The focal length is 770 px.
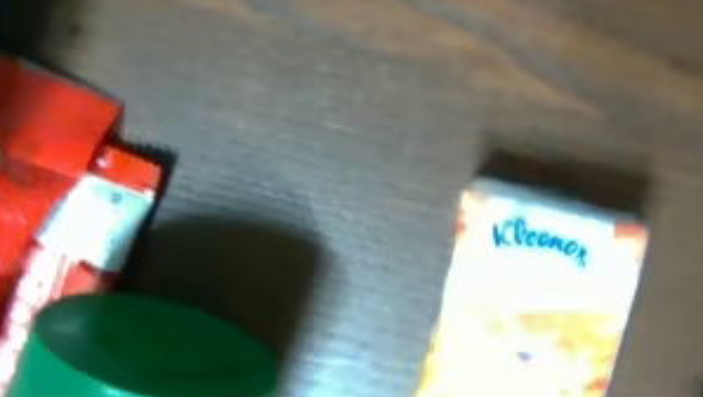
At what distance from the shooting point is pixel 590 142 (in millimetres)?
227

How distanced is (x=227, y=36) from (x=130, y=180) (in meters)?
0.052

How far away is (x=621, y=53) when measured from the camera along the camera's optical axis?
222 mm

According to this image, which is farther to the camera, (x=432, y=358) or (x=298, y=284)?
(x=298, y=284)

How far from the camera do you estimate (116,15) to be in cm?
24.0

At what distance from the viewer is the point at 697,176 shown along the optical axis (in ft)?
0.737

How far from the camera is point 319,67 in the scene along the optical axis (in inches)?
9.24

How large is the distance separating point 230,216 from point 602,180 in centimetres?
11.6

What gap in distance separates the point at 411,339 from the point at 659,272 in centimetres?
8.1

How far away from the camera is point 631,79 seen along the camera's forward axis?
22.3 centimetres

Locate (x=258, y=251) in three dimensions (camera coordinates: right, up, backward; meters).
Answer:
(-0.028, -0.016, -0.245)

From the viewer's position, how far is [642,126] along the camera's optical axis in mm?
225

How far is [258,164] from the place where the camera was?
0.241 metres

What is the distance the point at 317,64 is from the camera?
0.235m

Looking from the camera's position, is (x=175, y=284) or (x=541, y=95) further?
(x=175, y=284)

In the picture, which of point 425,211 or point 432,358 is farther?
point 425,211

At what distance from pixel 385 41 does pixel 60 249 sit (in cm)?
11.5

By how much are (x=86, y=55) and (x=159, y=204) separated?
50 millimetres

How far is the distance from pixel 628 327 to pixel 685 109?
7.0cm

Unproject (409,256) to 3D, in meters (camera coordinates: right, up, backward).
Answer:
(0.019, -0.018, -0.239)

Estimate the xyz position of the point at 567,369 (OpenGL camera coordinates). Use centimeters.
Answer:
(5.9, -4.7, -20.5)
